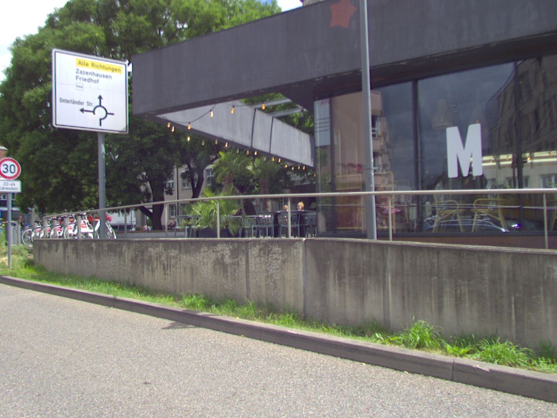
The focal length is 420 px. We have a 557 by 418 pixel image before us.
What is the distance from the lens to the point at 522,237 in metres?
7.25

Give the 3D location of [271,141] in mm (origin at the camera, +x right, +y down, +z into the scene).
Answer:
(-285, -2429, 15819)

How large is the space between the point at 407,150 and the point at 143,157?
589 inches

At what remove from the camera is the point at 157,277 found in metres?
7.52

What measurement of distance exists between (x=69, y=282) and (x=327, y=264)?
250 inches

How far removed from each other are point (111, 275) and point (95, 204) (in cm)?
4049

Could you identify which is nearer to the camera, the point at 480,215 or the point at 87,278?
the point at 480,215

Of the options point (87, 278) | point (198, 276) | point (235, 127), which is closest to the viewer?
point (198, 276)

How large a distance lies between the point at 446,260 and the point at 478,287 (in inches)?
14.5

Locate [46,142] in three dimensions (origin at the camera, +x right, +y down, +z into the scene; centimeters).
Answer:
(-1341, -373, 2312)

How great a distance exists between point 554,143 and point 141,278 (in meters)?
14.4

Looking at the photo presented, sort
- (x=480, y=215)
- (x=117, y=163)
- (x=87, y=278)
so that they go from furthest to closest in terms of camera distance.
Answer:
1. (x=117, y=163)
2. (x=87, y=278)
3. (x=480, y=215)

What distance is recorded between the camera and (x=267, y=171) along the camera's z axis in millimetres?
17452

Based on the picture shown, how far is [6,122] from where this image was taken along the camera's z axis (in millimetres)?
29000

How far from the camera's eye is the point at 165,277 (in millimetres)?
7358

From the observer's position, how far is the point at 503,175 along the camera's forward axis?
103 feet

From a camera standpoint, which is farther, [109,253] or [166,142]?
[166,142]

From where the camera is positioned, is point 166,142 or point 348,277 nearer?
point 348,277

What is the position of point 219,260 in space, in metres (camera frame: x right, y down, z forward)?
(-0.92, 0.77, 6.50)

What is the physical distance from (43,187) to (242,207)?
18.6m

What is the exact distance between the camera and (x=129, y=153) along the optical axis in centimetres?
2139

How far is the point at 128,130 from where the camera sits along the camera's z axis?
1040 centimetres

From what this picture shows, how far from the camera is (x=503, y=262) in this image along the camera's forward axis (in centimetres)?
426
